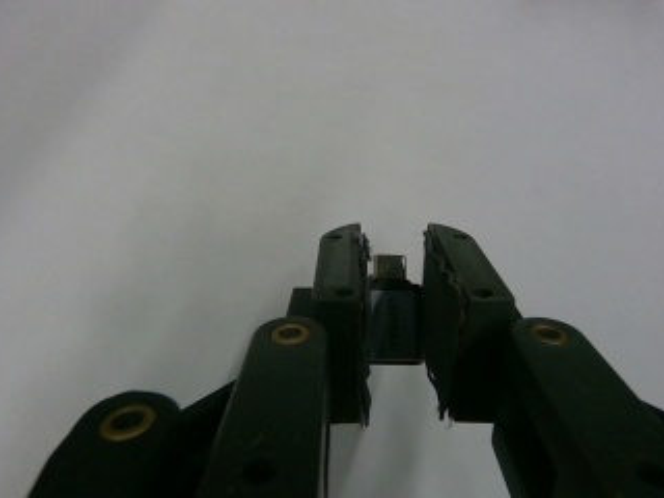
The distance between the camera and point (133, 341) comes out to 135 mm.
Looking at the bench at (169, 156) and point (463, 239), the camera sits closer to point (463, 239).
Relative to the camera, point (179, 330) sits at a depth of 137 mm.
In the real scene, point (463, 239) and the bench at (169, 156) are separated by 113 mm, point to point.
